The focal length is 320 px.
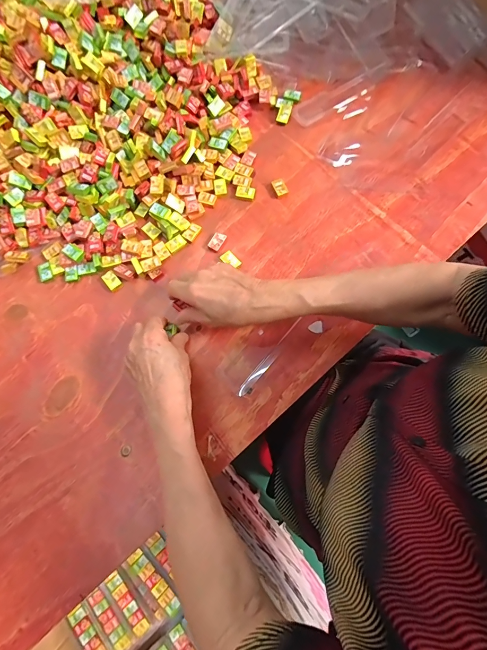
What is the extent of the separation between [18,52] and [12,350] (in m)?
0.400

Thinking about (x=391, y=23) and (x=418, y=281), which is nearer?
(x=418, y=281)

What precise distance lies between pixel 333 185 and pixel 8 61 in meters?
0.483

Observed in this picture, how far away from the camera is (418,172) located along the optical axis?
47.0 centimetres

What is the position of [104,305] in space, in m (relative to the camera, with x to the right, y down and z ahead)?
(-0.183, -0.025, 0.425)

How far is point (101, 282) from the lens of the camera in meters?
0.434

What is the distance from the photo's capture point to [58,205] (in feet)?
1.458

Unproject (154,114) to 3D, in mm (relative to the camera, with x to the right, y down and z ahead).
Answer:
(-124, -293, 452)

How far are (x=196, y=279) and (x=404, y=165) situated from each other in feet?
1.189

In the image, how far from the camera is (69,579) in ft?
1.132

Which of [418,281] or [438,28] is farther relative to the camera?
[438,28]

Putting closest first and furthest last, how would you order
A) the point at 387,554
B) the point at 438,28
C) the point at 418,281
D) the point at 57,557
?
1. the point at 387,554
2. the point at 418,281
3. the point at 57,557
4. the point at 438,28

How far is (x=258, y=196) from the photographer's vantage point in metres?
0.463

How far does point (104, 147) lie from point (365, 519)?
532mm

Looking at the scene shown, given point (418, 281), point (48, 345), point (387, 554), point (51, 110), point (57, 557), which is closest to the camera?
point (387, 554)

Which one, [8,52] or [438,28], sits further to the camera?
[438,28]

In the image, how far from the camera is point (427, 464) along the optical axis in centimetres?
25.3

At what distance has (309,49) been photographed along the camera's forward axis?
0.511 meters

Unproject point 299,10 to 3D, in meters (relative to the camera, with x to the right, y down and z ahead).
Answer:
(0.088, -0.492, 0.506)

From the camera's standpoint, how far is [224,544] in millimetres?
287

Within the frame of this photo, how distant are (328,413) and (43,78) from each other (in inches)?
23.83

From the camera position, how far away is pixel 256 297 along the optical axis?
0.338 metres

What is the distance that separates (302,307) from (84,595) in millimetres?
379
